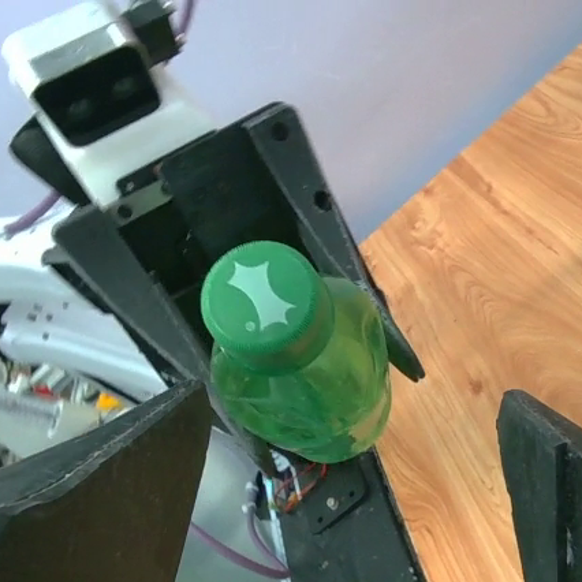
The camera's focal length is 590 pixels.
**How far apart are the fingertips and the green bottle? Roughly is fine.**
My estimate: 3 centimeters.

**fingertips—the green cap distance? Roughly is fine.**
3 centimeters from the fingertips.

